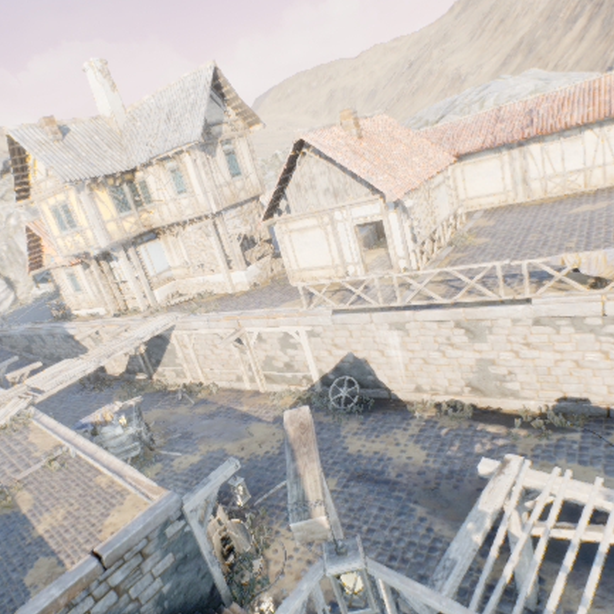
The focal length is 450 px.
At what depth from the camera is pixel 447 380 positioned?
14500 millimetres

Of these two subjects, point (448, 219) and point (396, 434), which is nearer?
point (396, 434)

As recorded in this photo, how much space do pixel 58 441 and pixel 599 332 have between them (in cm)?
1441

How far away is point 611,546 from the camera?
9084 millimetres

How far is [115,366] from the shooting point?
24.0 m

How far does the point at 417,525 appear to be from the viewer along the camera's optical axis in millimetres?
10585

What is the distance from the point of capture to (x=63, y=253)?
73.9ft

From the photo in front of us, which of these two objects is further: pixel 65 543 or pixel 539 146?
pixel 539 146

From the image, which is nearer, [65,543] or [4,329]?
[65,543]

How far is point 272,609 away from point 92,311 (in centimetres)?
2216

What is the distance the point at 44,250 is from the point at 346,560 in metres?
28.9

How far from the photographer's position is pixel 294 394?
17.9 metres

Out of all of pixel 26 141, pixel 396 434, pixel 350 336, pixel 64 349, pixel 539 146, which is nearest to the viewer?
pixel 396 434

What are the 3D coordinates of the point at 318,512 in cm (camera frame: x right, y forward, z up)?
(7, 310, -142)

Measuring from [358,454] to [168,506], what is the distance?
664 cm

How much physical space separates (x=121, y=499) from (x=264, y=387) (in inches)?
398

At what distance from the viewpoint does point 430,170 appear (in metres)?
19.2

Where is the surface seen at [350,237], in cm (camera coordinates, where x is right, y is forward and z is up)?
(166, 1817, 271)

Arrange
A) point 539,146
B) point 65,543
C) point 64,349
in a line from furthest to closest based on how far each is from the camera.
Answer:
point 64,349 → point 539,146 → point 65,543

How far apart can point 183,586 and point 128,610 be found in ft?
3.80

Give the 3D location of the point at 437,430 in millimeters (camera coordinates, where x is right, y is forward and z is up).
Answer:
(3810, 13668, -3672)

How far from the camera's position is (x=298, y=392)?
17657mm

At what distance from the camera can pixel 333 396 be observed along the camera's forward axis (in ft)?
55.1
